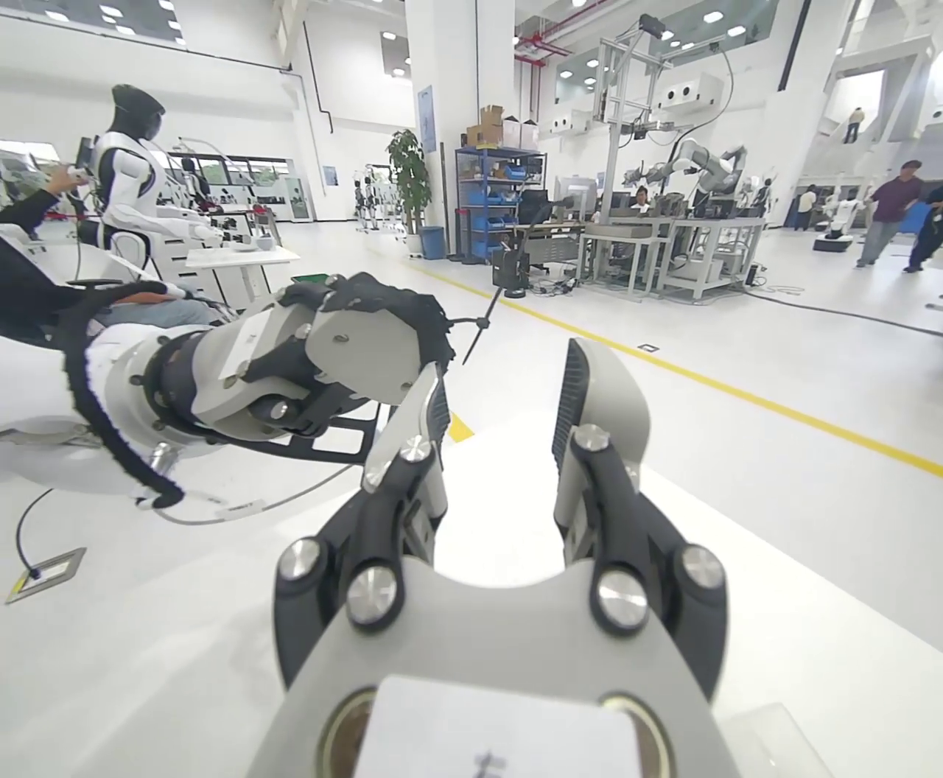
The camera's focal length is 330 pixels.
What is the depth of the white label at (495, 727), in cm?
4.3
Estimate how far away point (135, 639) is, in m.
0.265
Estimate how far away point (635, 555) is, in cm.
6.4
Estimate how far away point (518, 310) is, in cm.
320.0
